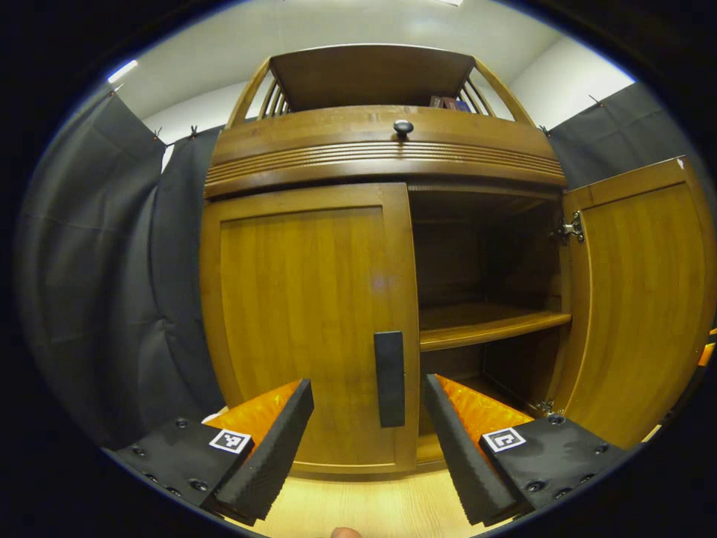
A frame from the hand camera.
3D distance between the spot at (470, 420) and the spot at (499, 213): 49.0 cm.
the spot at (439, 317) to the spot at (216, 221) dist: 42.7 cm.
the spot at (295, 365) distance from the spot at (424, 99): 81.4 cm.
the spot at (216, 221) camera depth: 27.4 cm.
the spot at (439, 317) or the spot at (424, 99) nearer camera: The spot at (439, 317).
